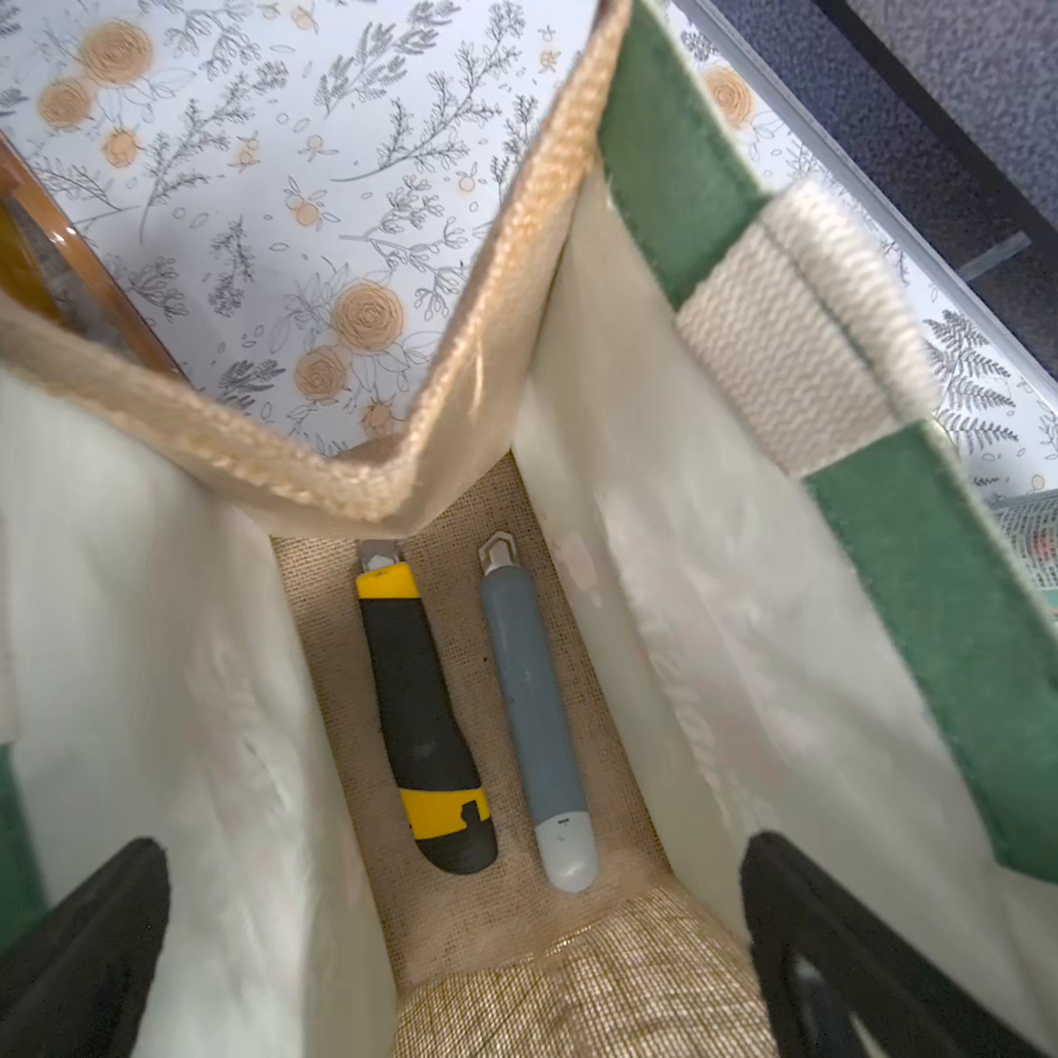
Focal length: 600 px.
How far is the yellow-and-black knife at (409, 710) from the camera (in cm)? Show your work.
Physical span ~ 3.6 cm
Edge pixels: (380, 720), (450, 697)
Apparent span = sqrt((450 - 380)**2 + (720 - 697)**2) = 74 px
Depth = focal length * physical span / apparent span = 600 * 3.6 / 74 = 29.2 cm
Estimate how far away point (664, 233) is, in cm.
11.5
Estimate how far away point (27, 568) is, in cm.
10.8
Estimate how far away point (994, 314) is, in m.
0.428
